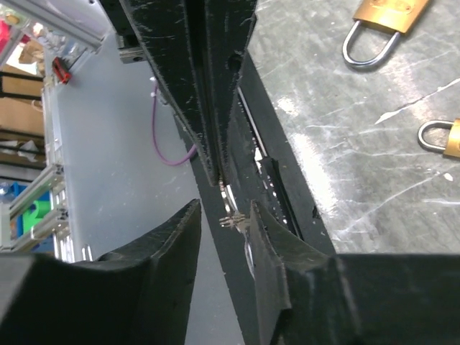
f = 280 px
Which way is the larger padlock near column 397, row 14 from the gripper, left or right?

For the larger padlock near column 397, row 14, it's right.

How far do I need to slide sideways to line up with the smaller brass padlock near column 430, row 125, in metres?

From here, 0.204 metres right.

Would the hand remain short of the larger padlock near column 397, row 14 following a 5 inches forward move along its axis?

Yes.

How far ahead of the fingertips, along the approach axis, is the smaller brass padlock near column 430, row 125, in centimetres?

Looks like 14.0 centimetres.

